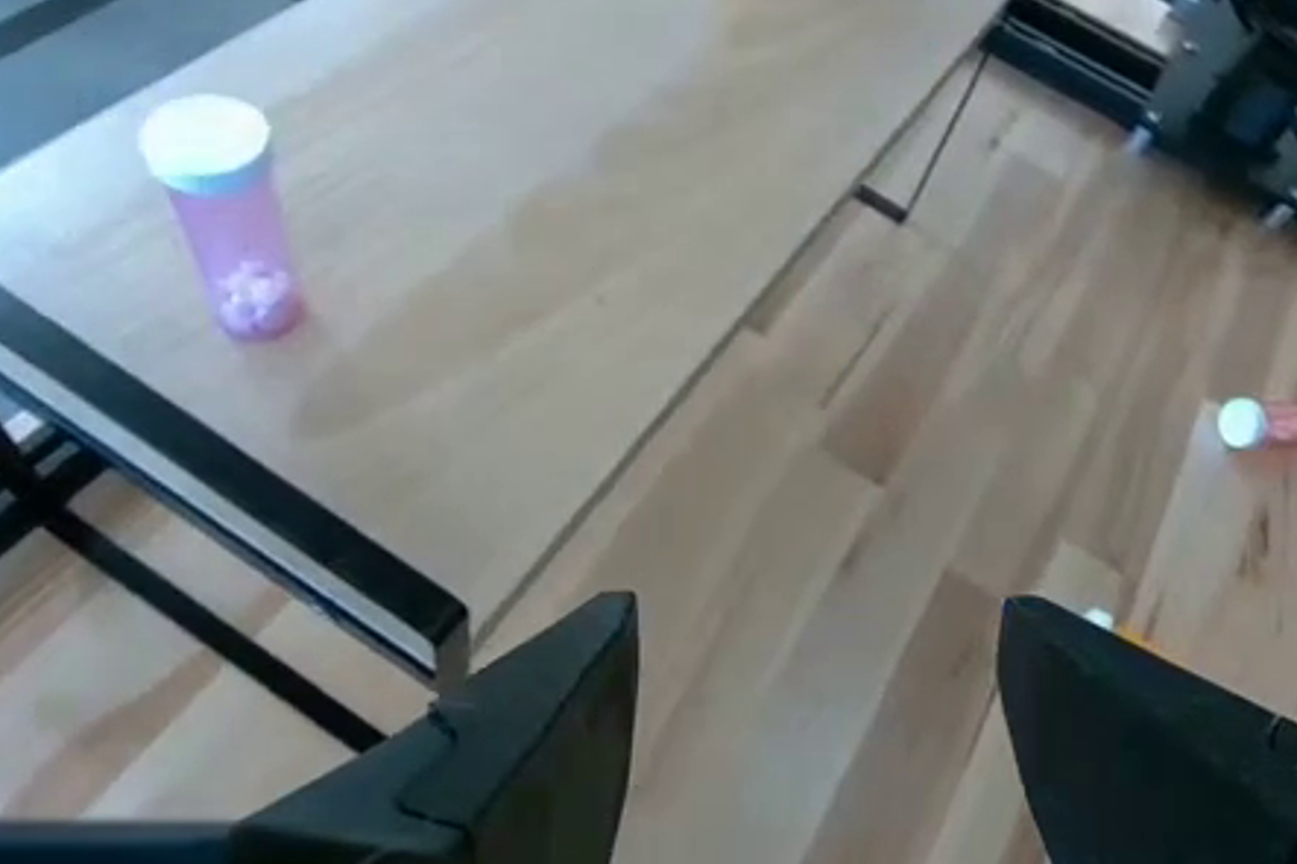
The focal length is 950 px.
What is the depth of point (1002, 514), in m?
0.47
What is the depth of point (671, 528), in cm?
43.1
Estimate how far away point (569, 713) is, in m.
0.07
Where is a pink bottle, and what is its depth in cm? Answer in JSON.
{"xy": [206, 150], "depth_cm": 21.0}
